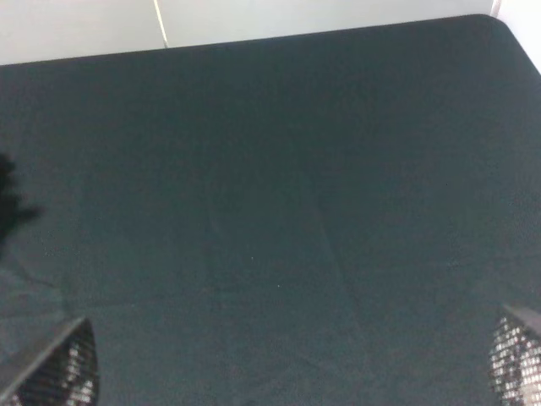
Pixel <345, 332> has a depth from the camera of 0.39 m.
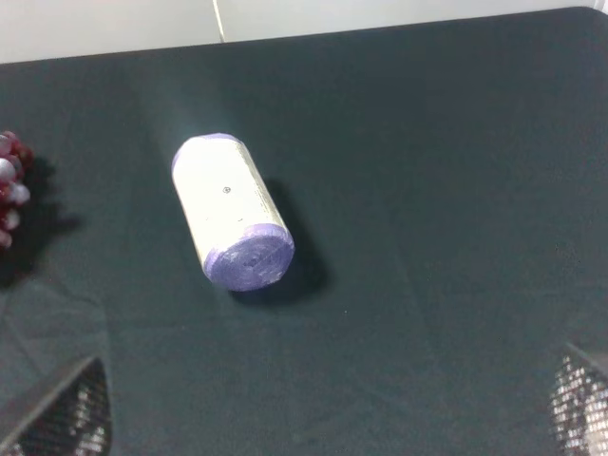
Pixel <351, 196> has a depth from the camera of 0.49 m.
